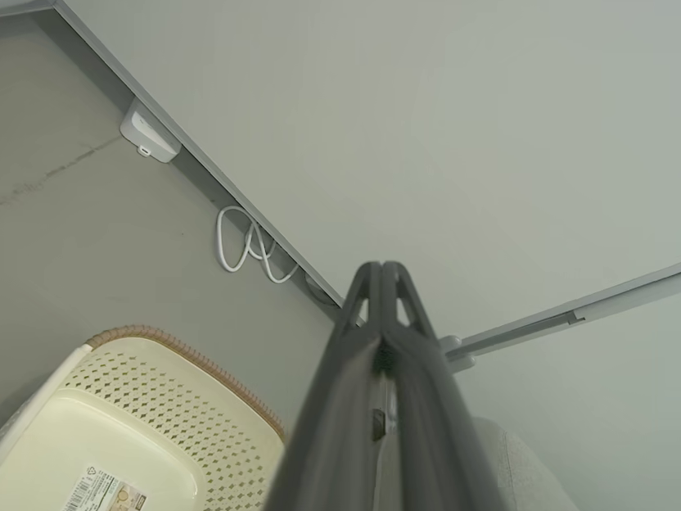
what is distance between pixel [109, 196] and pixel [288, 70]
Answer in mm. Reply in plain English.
Just about 328 mm.
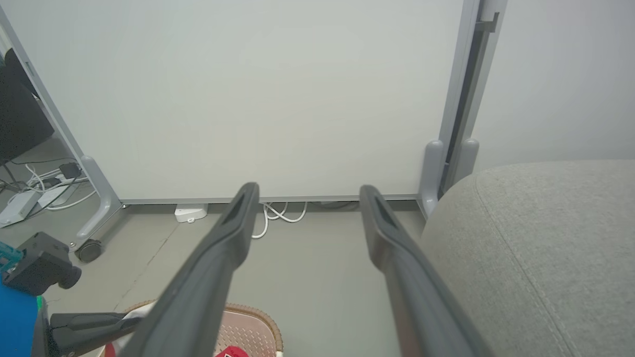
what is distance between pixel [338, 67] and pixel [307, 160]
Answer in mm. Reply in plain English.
Just about 237 mm.
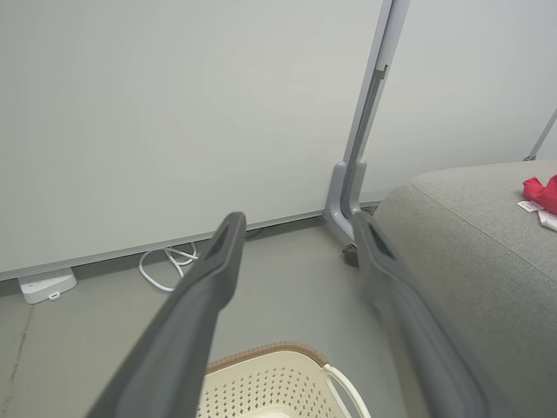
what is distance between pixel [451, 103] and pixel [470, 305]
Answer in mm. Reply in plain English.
Just about 700 mm.
